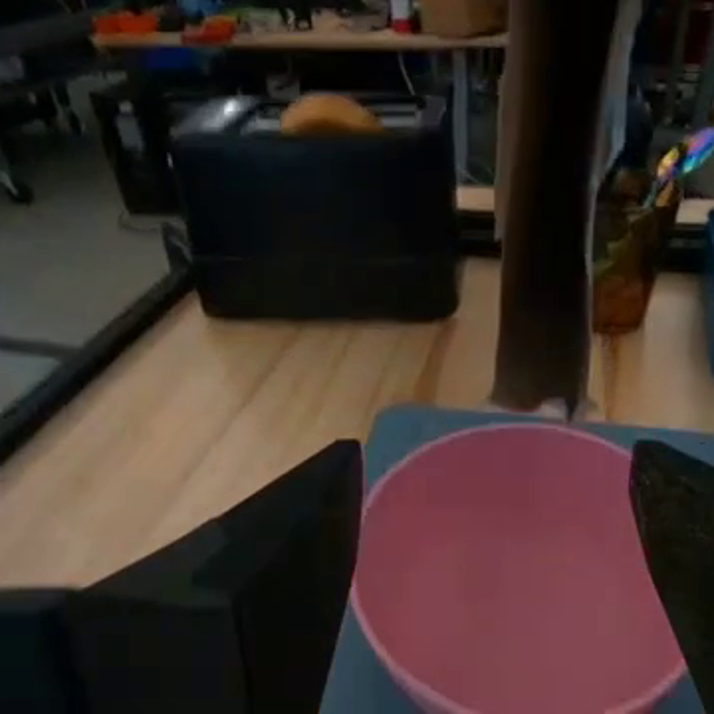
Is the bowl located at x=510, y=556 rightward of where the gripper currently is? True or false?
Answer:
true
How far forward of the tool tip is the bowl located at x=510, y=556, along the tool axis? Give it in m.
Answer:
0.170 meters
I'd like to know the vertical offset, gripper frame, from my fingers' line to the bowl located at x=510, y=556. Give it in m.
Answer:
down 0.143 meters
